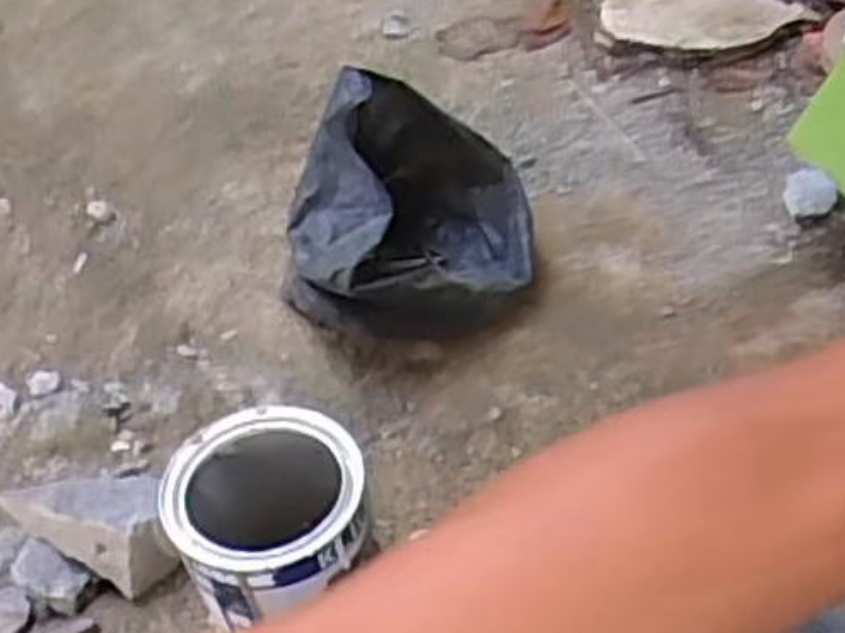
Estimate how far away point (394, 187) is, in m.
0.761
